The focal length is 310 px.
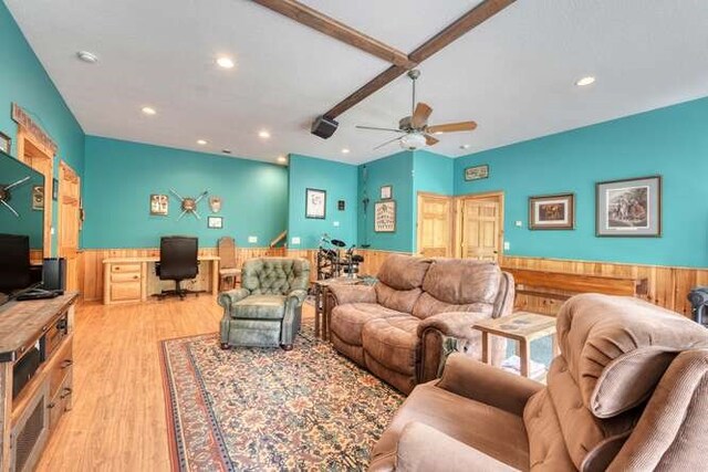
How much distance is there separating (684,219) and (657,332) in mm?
4300

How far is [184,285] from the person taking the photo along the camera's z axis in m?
6.07

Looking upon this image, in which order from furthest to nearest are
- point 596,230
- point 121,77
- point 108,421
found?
point 596,230 > point 121,77 > point 108,421

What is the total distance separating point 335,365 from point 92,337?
2808mm

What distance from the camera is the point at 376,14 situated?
2258 mm

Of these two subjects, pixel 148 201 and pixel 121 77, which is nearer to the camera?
pixel 121 77

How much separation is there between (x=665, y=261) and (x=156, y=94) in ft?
20.9

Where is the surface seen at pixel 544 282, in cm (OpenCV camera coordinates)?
(279, 68, 457)

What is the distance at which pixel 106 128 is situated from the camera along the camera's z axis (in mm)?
4930

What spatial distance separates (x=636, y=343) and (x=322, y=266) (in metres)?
5.73

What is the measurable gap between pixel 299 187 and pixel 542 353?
4819 millimetres

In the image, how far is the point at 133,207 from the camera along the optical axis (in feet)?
18.5

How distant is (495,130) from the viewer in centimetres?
470

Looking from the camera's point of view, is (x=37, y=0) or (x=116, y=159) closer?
(x=37, y=0)

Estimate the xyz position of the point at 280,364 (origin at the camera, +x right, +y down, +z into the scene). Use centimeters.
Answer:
(-68, 118, 288)

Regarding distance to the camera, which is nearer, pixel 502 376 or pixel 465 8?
pixel 502 376

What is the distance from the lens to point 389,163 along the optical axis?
6.28m

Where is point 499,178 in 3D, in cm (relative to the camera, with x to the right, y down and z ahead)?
(256, -101, 551)

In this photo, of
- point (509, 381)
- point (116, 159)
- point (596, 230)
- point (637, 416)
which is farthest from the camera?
point (116, 159)

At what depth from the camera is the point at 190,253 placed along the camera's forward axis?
17.5 ft

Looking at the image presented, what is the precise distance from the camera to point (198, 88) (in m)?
3.47

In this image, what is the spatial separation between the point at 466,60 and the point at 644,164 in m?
2.96

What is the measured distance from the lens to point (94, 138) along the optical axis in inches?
209
